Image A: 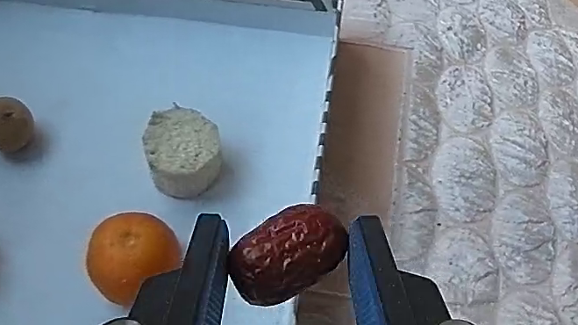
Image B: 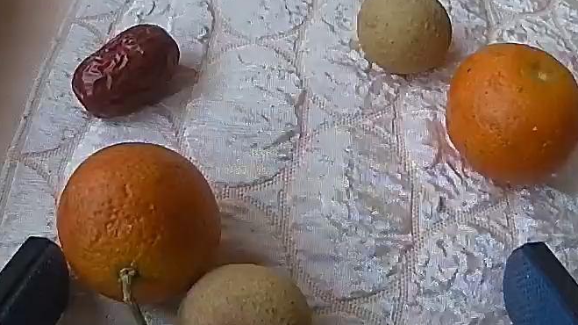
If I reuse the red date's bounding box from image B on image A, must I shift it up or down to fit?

down

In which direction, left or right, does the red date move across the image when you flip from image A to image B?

left

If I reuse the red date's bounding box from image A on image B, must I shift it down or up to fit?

up

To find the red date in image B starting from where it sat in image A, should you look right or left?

left

